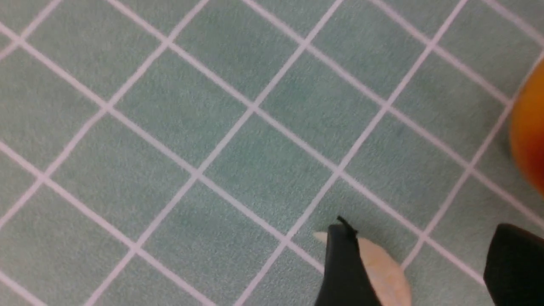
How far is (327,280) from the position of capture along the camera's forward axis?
0.273ft

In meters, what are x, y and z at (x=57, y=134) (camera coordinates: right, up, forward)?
(-0.091, 0.010, 0.162)

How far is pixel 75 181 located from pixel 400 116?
145 mm

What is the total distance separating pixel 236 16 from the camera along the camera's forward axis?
178 millimetres

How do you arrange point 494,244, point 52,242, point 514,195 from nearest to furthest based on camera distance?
point 494,244, point 52,242, point 514,195

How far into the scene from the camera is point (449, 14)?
0.626ft

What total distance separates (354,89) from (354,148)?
28 millimetres

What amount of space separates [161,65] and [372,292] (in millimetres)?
135

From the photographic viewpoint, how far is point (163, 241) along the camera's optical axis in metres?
0.161

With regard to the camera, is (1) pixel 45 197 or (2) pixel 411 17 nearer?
(1) pixel 45 197

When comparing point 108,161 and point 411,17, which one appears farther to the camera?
point 411,17

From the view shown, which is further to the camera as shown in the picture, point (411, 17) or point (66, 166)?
point (411, 17)

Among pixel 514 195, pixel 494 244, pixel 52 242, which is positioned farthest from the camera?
pixel 514 195

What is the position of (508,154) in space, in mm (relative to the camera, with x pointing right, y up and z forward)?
(110, 1, 182)

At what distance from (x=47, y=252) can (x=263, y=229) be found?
88 mm

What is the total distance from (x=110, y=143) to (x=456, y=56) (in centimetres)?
16.6

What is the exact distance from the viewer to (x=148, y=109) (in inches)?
6.60

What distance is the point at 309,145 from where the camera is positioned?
17.3cm

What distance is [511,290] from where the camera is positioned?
0.352 ft

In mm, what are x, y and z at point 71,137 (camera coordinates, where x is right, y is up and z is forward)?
(-86, 9, 163)

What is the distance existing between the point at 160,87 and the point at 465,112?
0.142 m

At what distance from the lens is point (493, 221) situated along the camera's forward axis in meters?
0.177

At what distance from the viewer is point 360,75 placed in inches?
7.10
